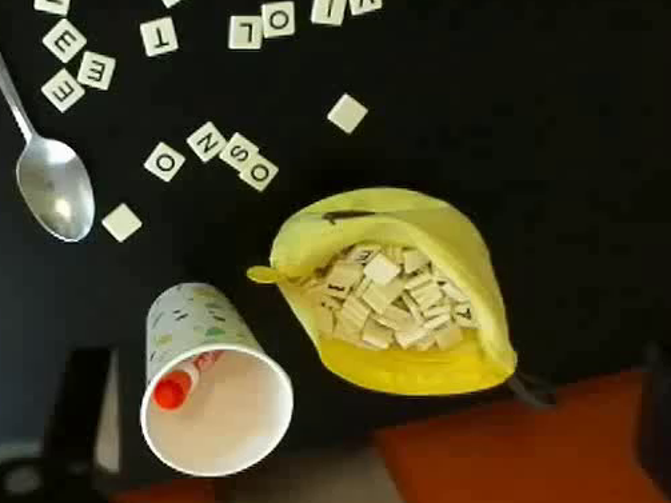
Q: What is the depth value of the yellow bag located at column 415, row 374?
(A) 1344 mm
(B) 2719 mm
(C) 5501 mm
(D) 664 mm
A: D
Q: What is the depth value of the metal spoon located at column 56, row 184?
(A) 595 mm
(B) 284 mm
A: A
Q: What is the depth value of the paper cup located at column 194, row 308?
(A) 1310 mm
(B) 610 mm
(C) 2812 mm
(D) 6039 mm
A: B
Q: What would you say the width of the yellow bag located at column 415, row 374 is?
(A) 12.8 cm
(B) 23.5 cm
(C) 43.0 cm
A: A
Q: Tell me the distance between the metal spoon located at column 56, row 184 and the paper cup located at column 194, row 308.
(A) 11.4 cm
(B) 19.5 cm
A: A
